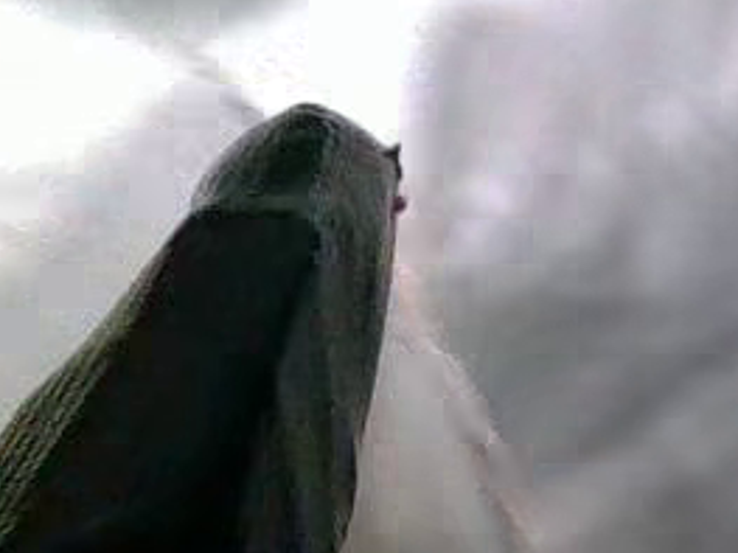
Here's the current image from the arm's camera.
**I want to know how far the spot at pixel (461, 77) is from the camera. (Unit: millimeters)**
126

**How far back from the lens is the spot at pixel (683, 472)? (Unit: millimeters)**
203

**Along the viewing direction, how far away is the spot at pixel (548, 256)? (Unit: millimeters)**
149

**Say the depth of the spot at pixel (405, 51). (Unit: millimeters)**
121

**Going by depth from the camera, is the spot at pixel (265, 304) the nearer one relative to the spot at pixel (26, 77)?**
yes

